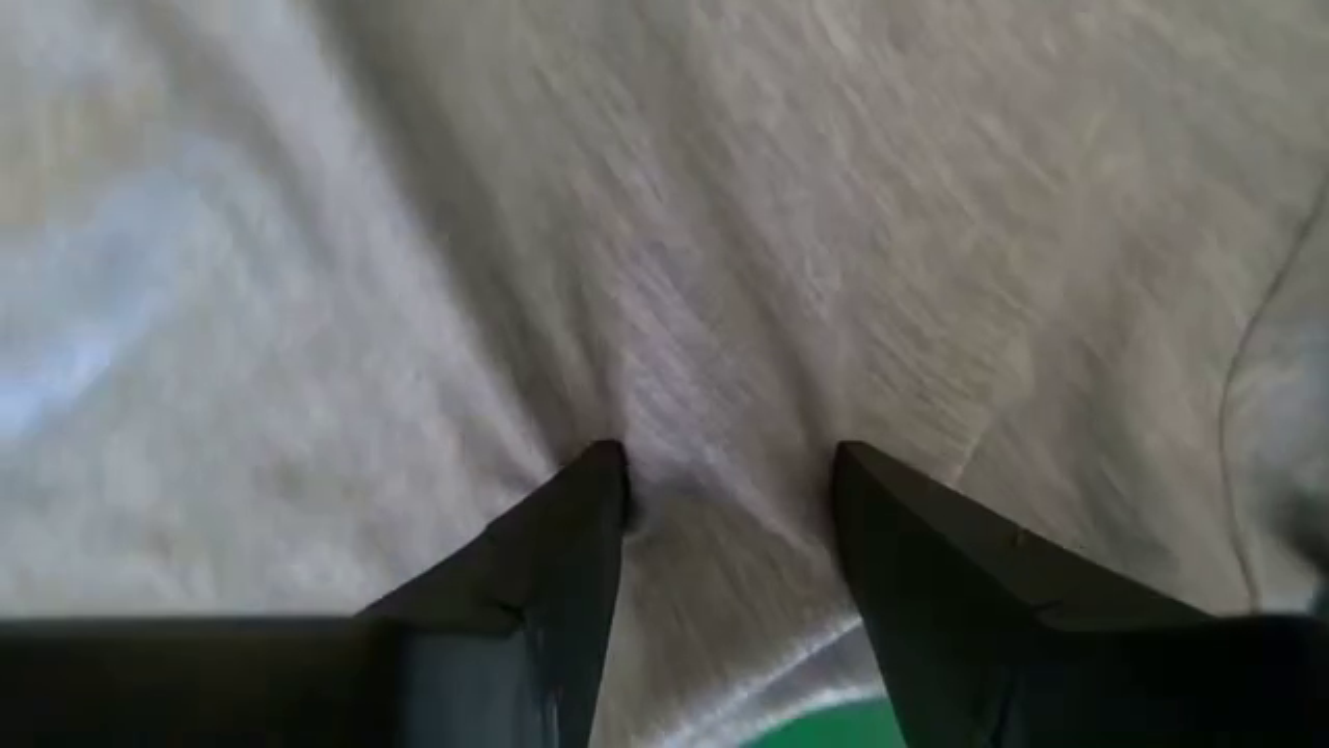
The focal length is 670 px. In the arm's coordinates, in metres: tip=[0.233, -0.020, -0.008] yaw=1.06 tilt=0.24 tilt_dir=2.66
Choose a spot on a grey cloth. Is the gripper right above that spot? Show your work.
Grey cloth: pixel (719, 356)
Going straight down, the gripper lands at: (725, 489)
Error right in the picture ~ -0.002 m
Error up in the picture ~ 0.022 m
Picture right, in the arm's axes = (cos(yaw), sin(yaw)) = (cos(1.06), sin(1.06)) = (0.489, 0.872)
Picture up, in the arm's axes = (-sin(yaw), cos(yaw)) = (-0.872, 0.489)
Move = error right * picture right + error up * picture up = -0.002 * (0.489, 0.872) + 0.022 * (-0.872, 0.489) = (-0.020, 0.009) m
Goal = tip + move = (0.233, -0.020) + (-0.020, 0.009) = (0.213, -0.011) m
Distance to move = sqrt((-0.020)**2 + 0.009**2) = 0.022 m
Lined up (within 0.02 m)? 0.022 >= 0.02, so no
